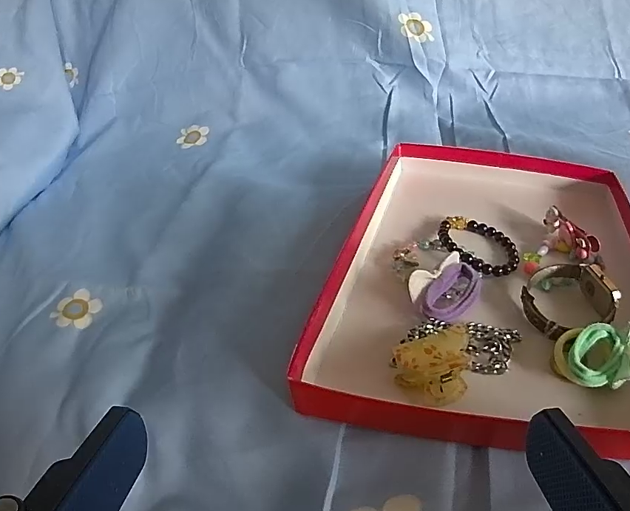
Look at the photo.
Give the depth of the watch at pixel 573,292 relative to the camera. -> Around 10.4 inches.
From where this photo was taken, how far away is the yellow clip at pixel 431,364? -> Somewhere near 8.3 inches.
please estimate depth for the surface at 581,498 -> Looks like 2.7 inches.
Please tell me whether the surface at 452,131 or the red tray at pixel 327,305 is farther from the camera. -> I'd go with the surface at 452,131.
